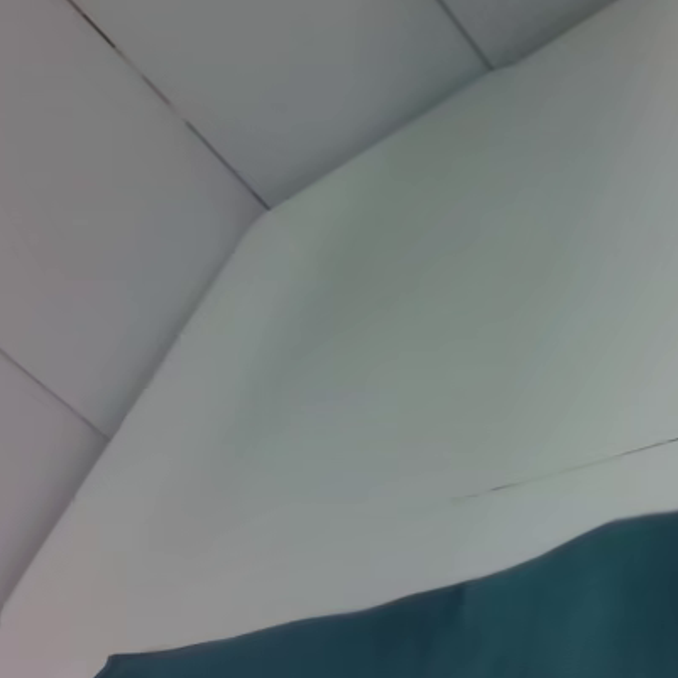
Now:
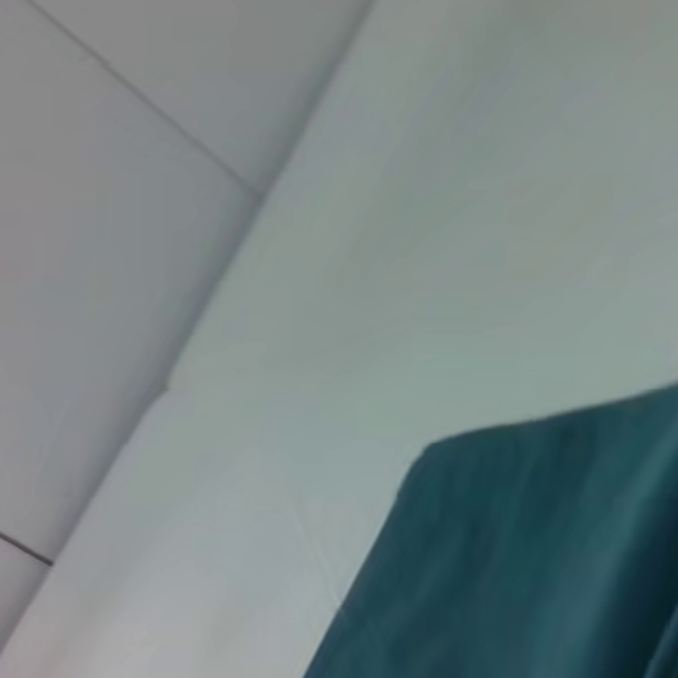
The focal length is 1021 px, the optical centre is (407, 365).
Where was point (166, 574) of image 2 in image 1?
out of view
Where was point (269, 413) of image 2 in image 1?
[87, 651]
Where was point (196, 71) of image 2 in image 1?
[52, 326]
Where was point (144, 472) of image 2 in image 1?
out of view
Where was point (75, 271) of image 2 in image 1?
out of view
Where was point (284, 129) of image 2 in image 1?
[132, 375]
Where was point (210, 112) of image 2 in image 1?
[62, 361]
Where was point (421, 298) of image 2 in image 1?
[227, 548]
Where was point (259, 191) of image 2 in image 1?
[104, 432]
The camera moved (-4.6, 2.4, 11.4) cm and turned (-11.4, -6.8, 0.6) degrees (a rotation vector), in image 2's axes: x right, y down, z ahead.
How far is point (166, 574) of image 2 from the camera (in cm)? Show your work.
Match in image 1: out of view, so can't triangulate
Estimated depth ≈ 64.8 cm
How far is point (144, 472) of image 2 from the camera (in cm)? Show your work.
Match in image 1: out of view, so can't triangulate
Estimated depth ≈ 79.0 cm
